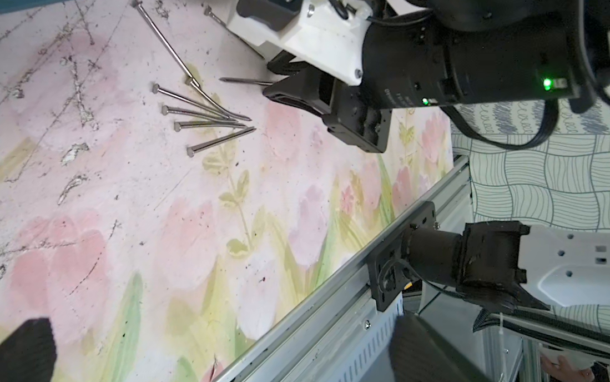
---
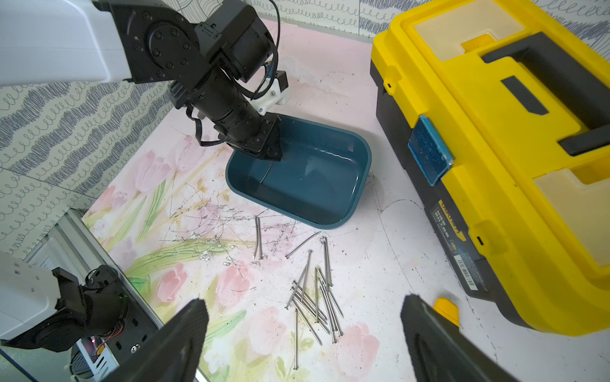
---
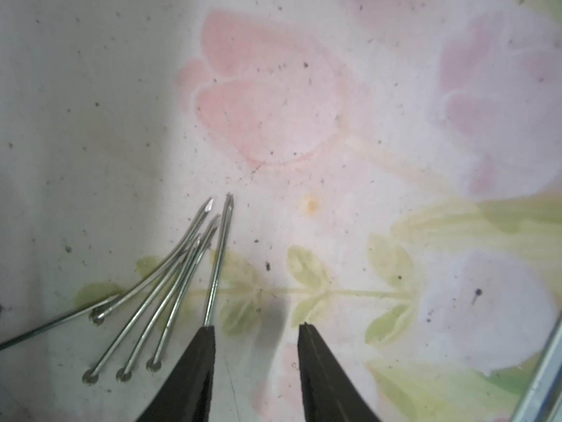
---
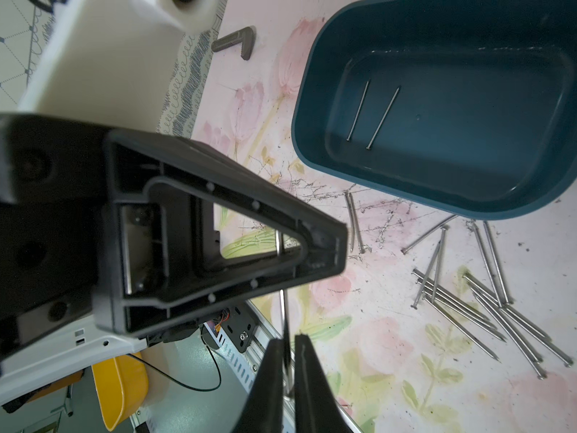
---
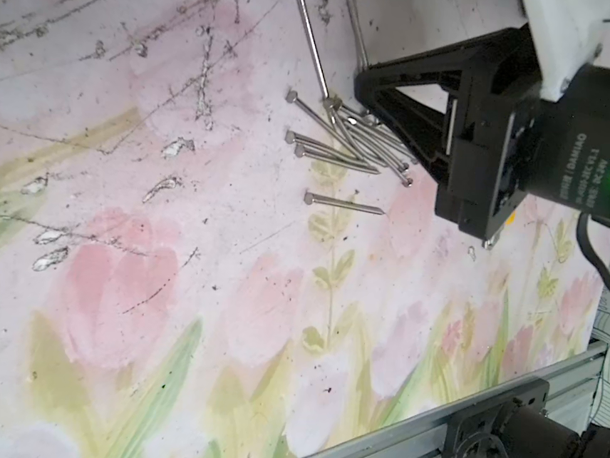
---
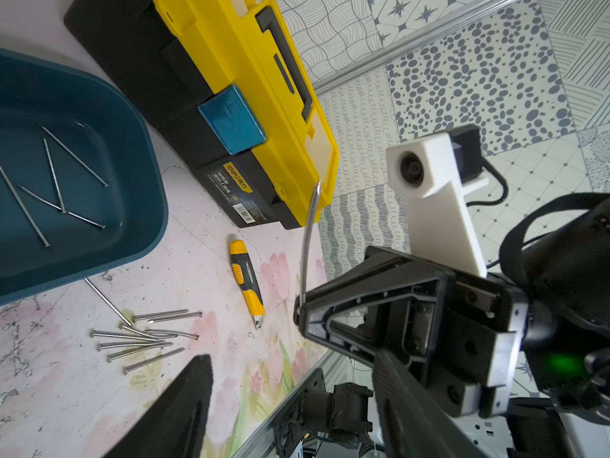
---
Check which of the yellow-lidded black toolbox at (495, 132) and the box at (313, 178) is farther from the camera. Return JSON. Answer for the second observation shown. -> {"answer": "box"}
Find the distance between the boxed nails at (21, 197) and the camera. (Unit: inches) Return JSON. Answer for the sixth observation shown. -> {"answer_in": 8.4}
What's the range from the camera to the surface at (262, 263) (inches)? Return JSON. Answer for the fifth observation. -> {"answer_in": 10.8}
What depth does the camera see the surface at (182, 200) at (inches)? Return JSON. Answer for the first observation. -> {"answer_in": 10.5}
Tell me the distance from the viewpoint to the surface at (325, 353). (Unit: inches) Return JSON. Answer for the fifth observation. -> {"answer_in": 13.0}
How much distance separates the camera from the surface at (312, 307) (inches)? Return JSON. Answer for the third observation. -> {"answer_in": 4.6}
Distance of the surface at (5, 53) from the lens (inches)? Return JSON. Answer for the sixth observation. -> {"answer_in": 6.8}
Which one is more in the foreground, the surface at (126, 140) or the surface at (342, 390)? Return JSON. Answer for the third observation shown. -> {"answer": "surface at (342, 390)"}
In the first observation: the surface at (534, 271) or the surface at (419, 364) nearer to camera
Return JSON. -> {"answer": "surface at (419, 364)"}
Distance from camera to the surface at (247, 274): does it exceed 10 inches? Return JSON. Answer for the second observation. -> {"answer": true}
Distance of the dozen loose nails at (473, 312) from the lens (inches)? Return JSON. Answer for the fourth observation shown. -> {"answer_in": 9.5}
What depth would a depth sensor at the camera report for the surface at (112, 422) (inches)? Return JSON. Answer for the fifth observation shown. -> {"answer_in": 9.0}
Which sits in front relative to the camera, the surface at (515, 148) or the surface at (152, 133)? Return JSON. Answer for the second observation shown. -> {"answer": "surface at (515, 148)"}
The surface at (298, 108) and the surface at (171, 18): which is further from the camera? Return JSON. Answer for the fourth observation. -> {"answer": "surface at (298, 108)"}
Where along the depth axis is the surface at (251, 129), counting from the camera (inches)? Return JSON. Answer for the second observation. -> {"answer_in": 12.8}
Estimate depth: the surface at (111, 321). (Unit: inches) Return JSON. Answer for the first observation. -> {"answer_in": 9.1}
